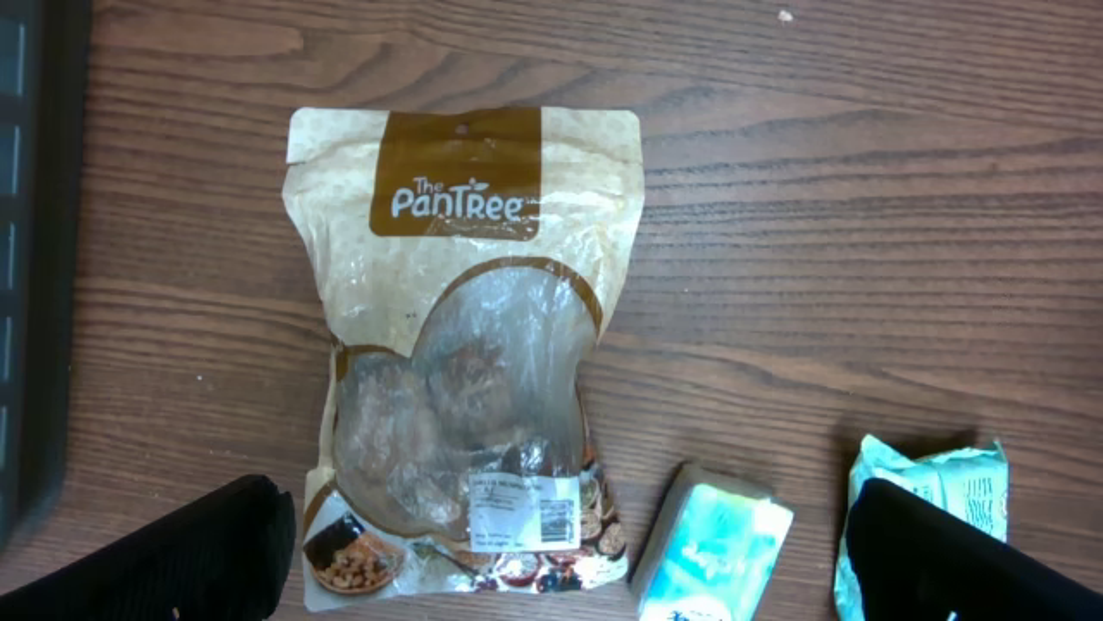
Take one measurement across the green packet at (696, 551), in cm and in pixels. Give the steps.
True span: about 5.7 cm
Endpoints: (652, 533), (767, 580)
Span in pixels = sqrt((767 - 652)^2 + (580 - 533)^2) = 124 px
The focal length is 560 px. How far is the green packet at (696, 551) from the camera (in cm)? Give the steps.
Depth = focal length * true span / span in pixels = 560 * 5.7 / 124 = 25.7 cm
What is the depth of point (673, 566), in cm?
25.3
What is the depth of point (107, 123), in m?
0.253
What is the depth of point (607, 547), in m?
0.258
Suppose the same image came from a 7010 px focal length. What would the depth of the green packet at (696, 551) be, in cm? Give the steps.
Depth = focal length * true span / span in pixels = 7010 * 5.7 / 124 = 322.2 cm
